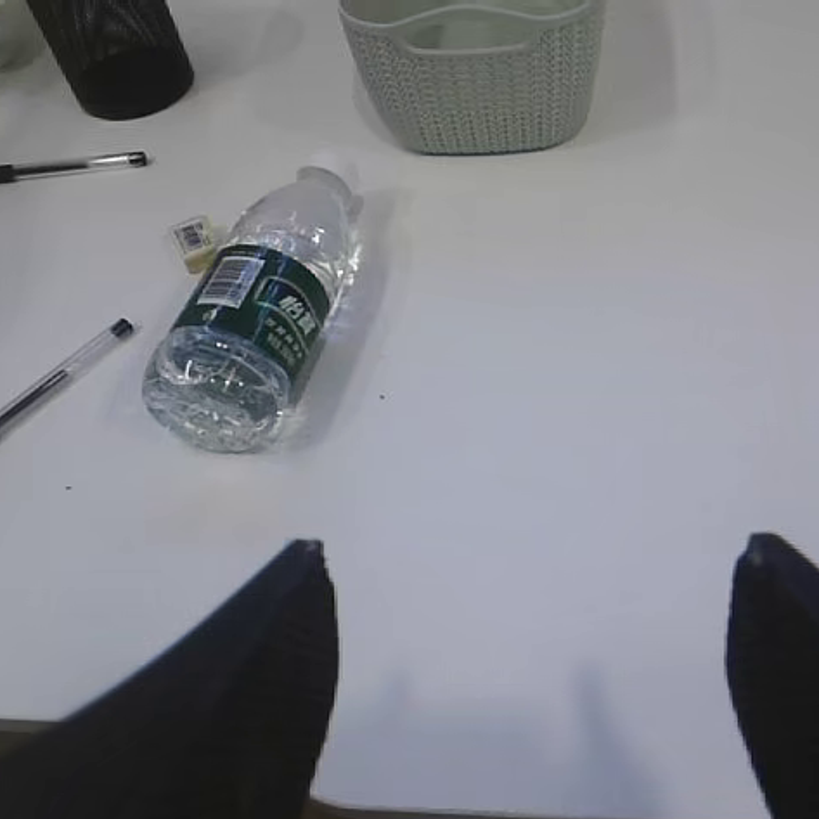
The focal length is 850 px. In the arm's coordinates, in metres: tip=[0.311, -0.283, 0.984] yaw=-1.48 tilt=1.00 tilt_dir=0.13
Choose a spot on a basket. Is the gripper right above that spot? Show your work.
Basket: pixel (471, 78)
Going straight down, the gripper lands at: (558, 786)
Gap right in the picture ≈ -0.034 m
Gap up in the picture ≈ 0.359 m
Picture right, in the arm's axes = (cos(yaw), sin(yaw)) = (cos(-1.48), sin(-1.48)) = (0.091, -0.996)
Picture up, in the arm's axes = (-sin(yaw), cos(yaw)) = (0.996, 0.091)
Move = gap right × picture right + gap up × picture up = -0.034 × (0.091, -0.996) + 0.359 × (0.996, 0.091) = (0.354, 0.067) m
New position = tip + move = (0.311, -0.283) + (0.354, 0.067) = (0.665, -0.216) m
Distance to move = √(0.354² + 0.067²) = 0.360 m
Lined up (within 0.02 m)? 0.360 ≥ 0.02, so no
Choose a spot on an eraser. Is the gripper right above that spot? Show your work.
Eraser: pixel (194, 236)
Going straight down, the gripper lands at: (558, 786)
Gap right in the picture ≈ -0.194 m
Gap up in the picture ≈ 0.293 m
Picture right, in the arm's axes = (cos(yaw), sin(yaw)) = (cos(-1.48), sin(-1.48)) = (0.091, -0.996)
Picture up, in the arm's axes = (-sin(yaw), cos(yaw)) = (0.996, 0.091)
Move = gap right × picture right + gap up × picture up = -0.194 × (0.091, -0.996) + 0.293 × (0.996, 0.091) = (0.274, 0.220) m
New position = tip + move = (0.311, -0.283) + (0.274, 0.220) = (0.585, -0.063) m
Distance to move = √(0.274² + 0.220²) = 0.351 m
Lined up (within 0.02 m)? 0.351 ≥ 0.02, so no
